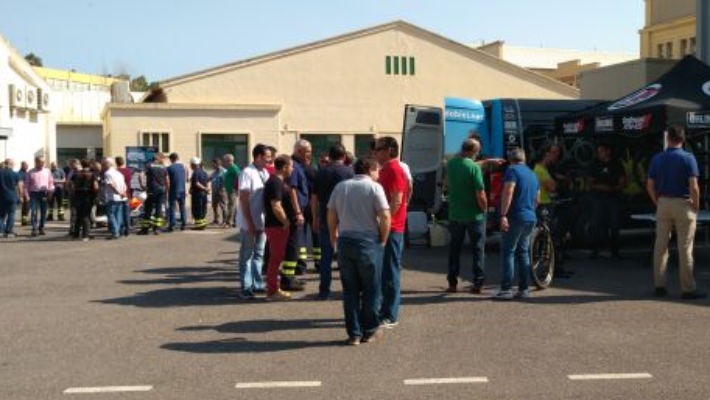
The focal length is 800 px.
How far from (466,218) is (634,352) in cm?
311

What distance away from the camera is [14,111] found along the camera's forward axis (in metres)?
32.4

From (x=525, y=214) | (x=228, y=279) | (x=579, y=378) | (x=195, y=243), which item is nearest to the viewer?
(x=579, y=378)

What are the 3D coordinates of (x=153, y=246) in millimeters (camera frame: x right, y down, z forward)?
(-3839, 887, 15611)

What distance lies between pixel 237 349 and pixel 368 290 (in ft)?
4.06

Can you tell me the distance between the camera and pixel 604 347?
22.4 feet

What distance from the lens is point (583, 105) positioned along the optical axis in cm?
1574

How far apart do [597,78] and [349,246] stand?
18.6 metres

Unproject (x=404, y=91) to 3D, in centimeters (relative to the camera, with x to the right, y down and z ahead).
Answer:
(239, -531, 3899)

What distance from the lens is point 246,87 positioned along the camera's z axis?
37.5 m

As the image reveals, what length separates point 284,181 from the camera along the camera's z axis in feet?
30.8

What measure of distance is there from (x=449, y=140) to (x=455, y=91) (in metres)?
26.0

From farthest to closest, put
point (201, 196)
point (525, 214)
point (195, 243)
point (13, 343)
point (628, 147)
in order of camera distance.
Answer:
1. point (201, 196)
2. point (195, 243)
3. point (628, 147)
4. point (525, 214)
5. point (13, 343)

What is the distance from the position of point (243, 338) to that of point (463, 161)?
11.1 ft

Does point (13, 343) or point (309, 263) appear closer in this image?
point (13, 343)

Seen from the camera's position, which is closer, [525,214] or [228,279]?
[525,214]

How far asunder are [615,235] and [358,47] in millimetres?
27348

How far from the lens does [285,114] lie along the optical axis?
37691 millimetres

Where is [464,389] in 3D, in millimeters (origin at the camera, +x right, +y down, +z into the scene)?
(777, 1341, 5688)

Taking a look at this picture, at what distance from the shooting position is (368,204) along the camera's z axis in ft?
23.2

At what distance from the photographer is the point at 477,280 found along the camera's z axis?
949cm

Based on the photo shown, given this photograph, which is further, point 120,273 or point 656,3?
point 656,3

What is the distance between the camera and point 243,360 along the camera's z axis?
667 cm
